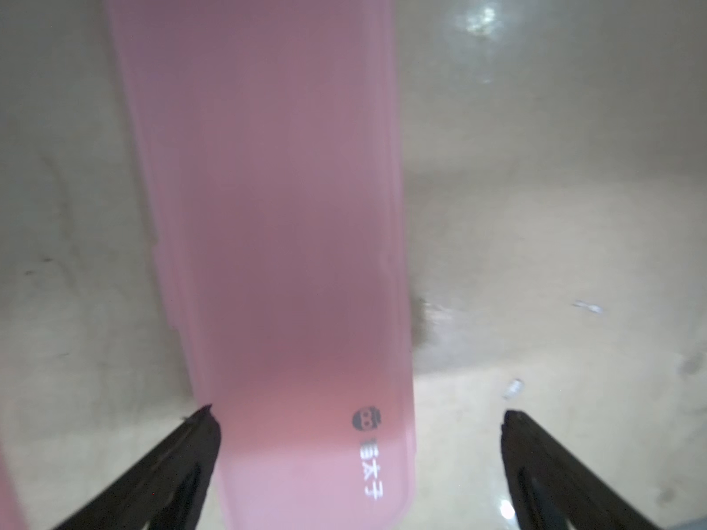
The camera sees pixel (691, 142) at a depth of 11.6 cm.
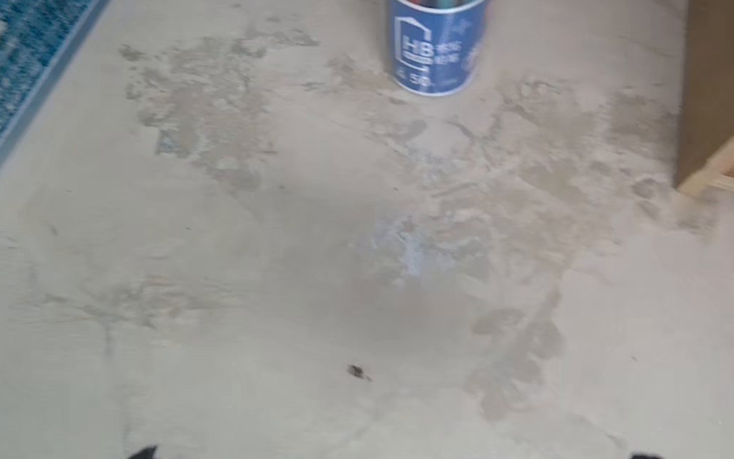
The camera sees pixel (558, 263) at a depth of 26.2 cm.
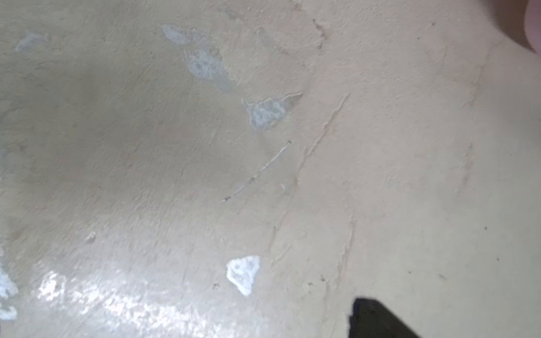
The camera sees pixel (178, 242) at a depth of 16.5 cm.
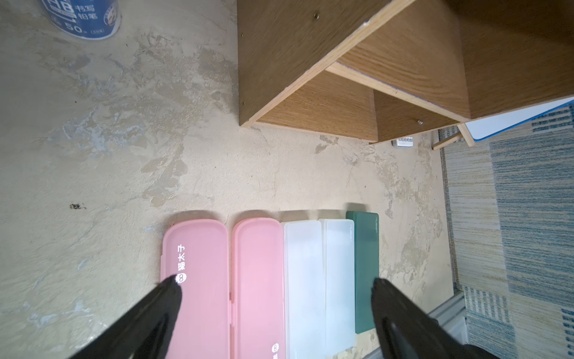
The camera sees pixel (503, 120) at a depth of 51.8 cm.
